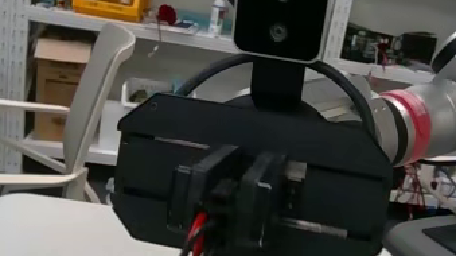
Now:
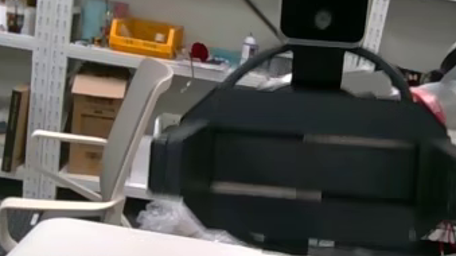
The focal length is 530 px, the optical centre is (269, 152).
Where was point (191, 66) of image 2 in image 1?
[159, 30]
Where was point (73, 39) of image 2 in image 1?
[34, 1]
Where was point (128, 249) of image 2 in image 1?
[88, 227]
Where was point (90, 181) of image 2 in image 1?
[56, 148]
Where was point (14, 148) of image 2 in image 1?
out of view
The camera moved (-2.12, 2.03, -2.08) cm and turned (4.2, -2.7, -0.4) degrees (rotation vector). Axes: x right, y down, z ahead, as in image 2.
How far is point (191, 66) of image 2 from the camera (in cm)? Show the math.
In image 1: (159, 30)
Lens distortion: small
Corrected for the turn = (159, 30) rotated by (-4.2, 2.7, 0.4) degrees = (187, 71)
Shift in y = 71 − 66 = 5 px, too small to triangulate
Depth ≈ 252.8 cm
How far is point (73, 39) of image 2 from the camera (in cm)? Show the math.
In image 1: (34, 1)
Lens distortion: small
Corrected for the turn = (34, 1) rotated by (-4.2, 2.7, 0.4) degrees = (68, 43)
Shift in x = 68 − 73 = -5 px, too small to triangulate
Depth ≈ 251.8 cm
